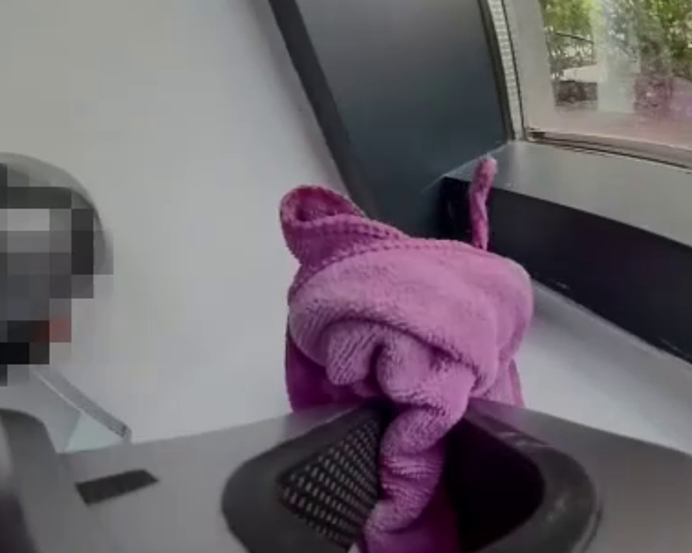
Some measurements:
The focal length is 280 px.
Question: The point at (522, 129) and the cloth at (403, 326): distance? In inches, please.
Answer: It comes to 6.9 inches.

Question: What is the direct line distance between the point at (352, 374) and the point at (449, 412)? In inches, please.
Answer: Roughly 1.3 inches in a straight line.

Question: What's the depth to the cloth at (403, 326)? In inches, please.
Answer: Looks like 3.0 inches.

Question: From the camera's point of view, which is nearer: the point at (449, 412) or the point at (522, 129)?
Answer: The point at (449, 412) is closer.

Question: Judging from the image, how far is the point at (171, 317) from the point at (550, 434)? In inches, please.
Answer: About 8.6 inches.

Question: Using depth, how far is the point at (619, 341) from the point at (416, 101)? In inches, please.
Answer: Best guess: 6.2 inches.

